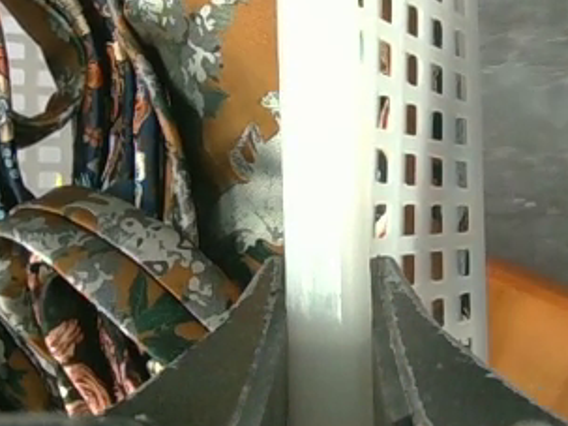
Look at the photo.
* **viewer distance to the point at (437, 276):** 19.4 cm
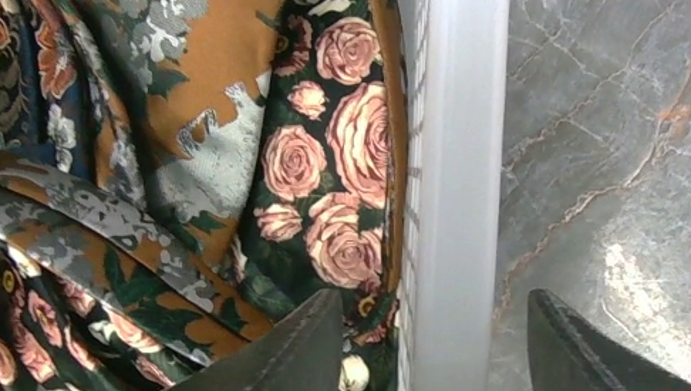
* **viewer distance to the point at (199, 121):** 20.0 cm
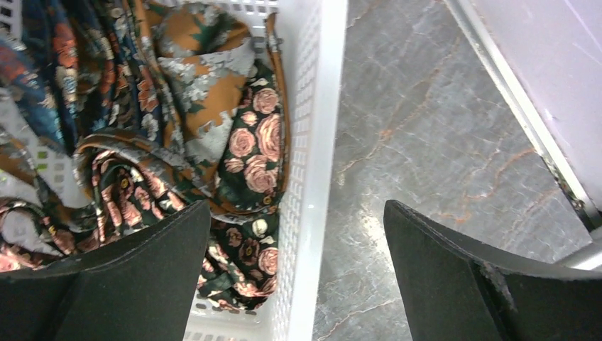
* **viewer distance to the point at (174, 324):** 10.6 cm
